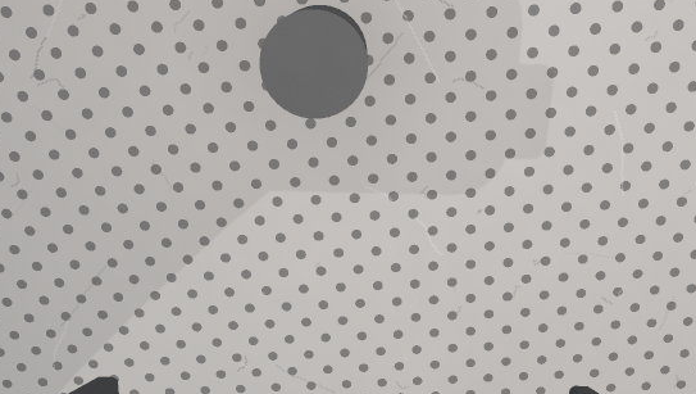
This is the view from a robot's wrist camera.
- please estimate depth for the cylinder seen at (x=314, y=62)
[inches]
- 8.6 in
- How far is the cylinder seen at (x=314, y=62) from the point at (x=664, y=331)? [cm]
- 19.1 cm
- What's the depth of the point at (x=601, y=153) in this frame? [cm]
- 26.4 cm
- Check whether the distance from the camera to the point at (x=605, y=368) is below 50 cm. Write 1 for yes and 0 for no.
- 1
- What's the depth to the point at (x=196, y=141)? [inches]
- 10.5 in
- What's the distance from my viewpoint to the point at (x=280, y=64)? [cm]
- 21.9 cm
